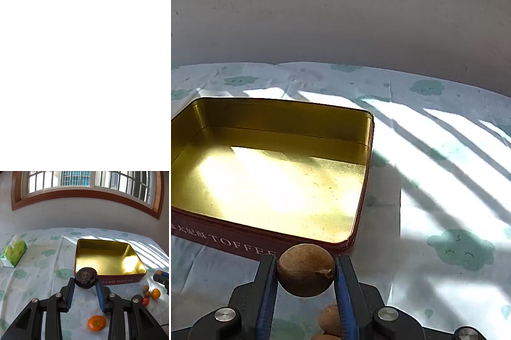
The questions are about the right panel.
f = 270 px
> What's the depth to the round brown fruit at x=306, y=269? (in centimetres) Digits only.
10.6
> Give the depth of pixel x=308, y=76 relative to the camera. (in centimetres) Digits only.
47.2
> Is pixel x=332, y=231 nearer than 40 cm to the camera or not? Answer yes or no.
yes
> Which is closer to the camera if you compare pixel x=466, y=168 and pixel x=288, y=231?
pixel x=288, y=231
> Does pixel x=190, y=173 or pixel x=434, y=140 sit farther from the camera?
pixel x=434, y=140
> What is the distance between the round brown fruit at x=306, y=269 and pixel x=332, y=231, measured point to point? (in centimetres) Digits only.
13.5
